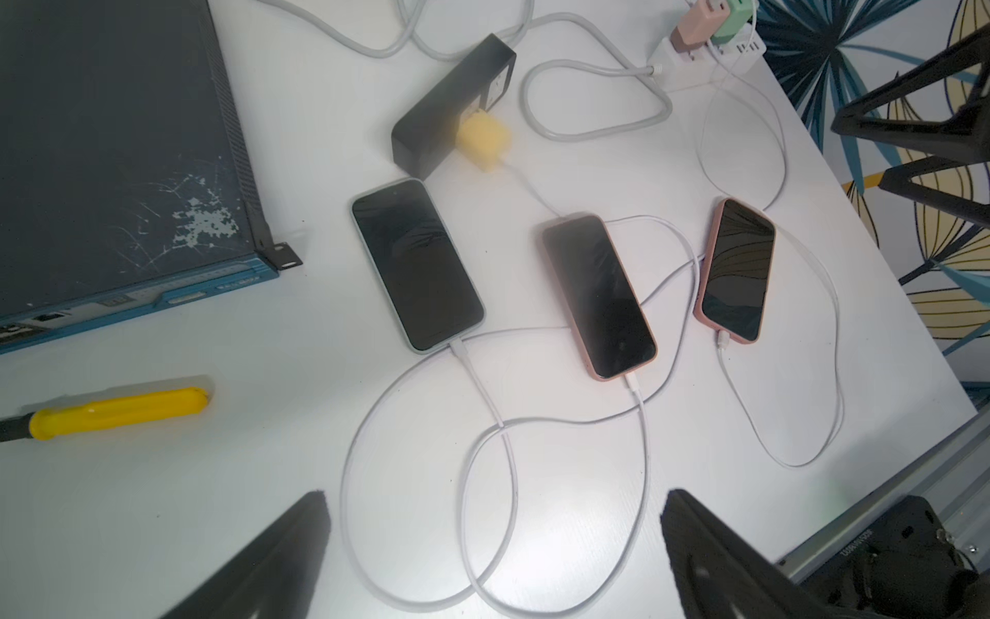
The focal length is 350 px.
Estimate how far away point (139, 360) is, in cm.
25.9
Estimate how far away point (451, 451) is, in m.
0.284
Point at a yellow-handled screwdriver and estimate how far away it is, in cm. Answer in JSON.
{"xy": [84, 422], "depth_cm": 22.8}
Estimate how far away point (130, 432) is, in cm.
24.6
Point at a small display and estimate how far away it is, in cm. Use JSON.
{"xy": [410, 248], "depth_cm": 31.2}
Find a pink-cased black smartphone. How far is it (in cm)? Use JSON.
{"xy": [730, 304], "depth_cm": 36.7}
